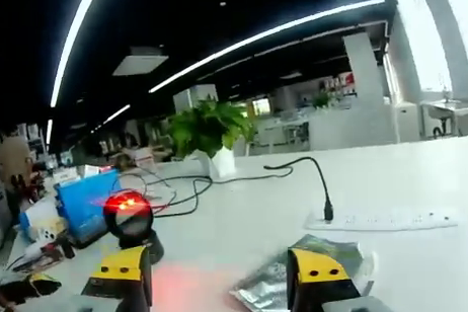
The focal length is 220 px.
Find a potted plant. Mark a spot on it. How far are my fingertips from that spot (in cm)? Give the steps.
Where the fingertips would meet: at (246, 235), depth ≈ 12.8 cm
Potted plant: at (207, 131), depth ≈ 75.6 cm
Forward = object depth - fingertip depth = 75.6 - 12.8 = 62.8 cm
Right of the fingertips ≈ -8.6 cm
Down from the fingertips ≈ -11.6 cm
Straight-line distance = sqrt(forward^2 + right^2 + down^2) = sqrt(62.8^2 + (-8.6)^2 + (-11.6)^2) = 64.4 cm
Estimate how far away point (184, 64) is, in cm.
456.0
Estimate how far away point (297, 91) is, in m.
5.291
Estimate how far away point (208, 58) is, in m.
4.354
